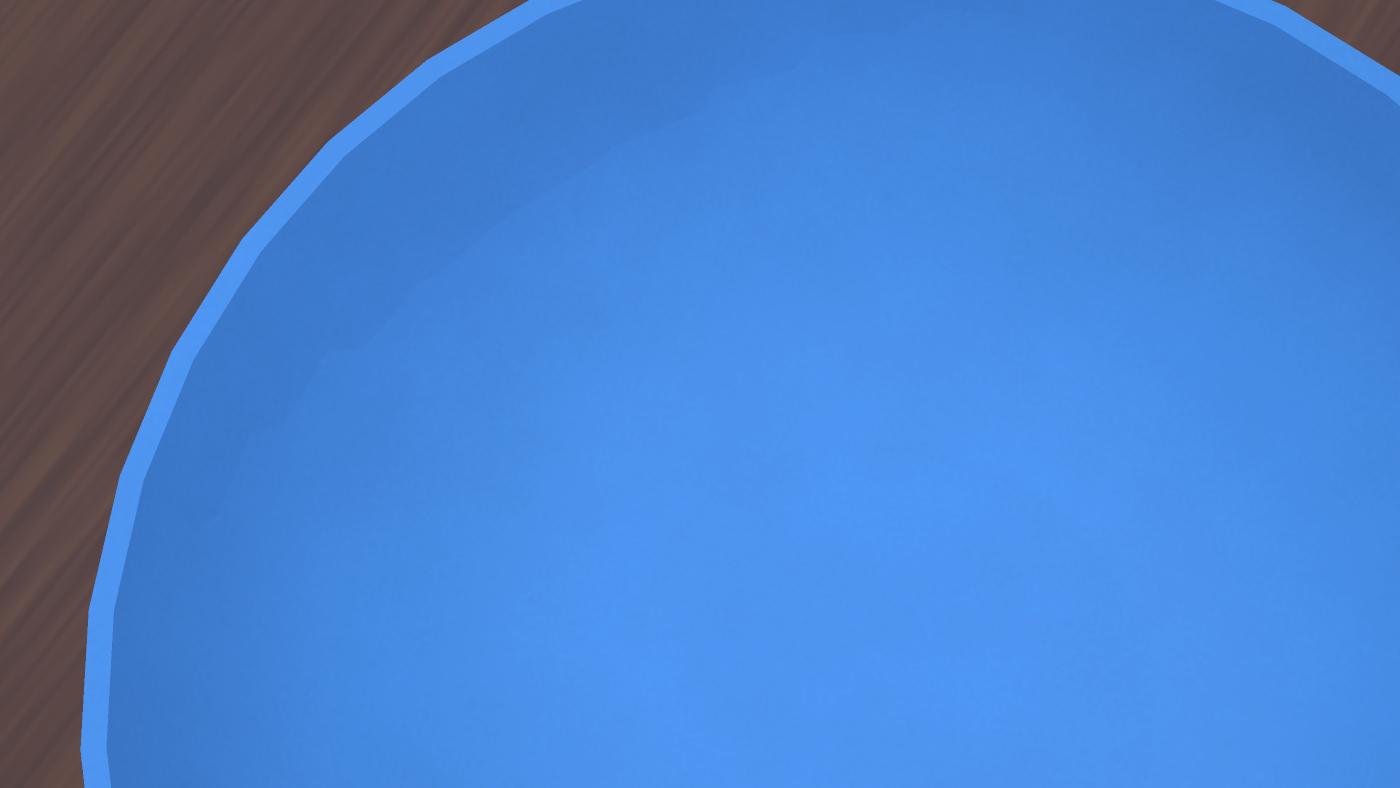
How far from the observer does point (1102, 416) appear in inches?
10.72

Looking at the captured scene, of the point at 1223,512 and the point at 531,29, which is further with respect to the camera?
the point at 1223,512

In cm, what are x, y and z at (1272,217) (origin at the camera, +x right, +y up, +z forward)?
(7.6, 2.3, 25.3)

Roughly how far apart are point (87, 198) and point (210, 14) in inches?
1.42

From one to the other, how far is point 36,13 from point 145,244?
0.151 feet

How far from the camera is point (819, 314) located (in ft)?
0.908

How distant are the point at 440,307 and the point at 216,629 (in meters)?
0.052

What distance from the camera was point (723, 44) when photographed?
0.255m

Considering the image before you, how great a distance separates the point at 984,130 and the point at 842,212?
0.91 inches

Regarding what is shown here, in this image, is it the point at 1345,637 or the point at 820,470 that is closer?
the point at 1345,637

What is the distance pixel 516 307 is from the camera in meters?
0.266

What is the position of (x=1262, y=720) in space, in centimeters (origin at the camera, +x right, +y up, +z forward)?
(7.6, -4.4, 25.9)

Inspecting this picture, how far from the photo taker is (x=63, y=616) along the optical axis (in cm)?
28.1

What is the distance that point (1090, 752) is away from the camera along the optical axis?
0.857 ft

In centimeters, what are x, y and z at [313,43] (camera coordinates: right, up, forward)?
(-6.2, 5.6, 30.6)

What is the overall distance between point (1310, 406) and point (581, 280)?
10.1cm

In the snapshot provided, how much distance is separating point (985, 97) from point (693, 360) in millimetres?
56

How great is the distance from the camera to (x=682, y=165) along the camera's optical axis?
0.872 ft

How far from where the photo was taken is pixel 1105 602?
26.7cm

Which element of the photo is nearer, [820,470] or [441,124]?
[441,124]

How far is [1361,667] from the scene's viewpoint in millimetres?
253
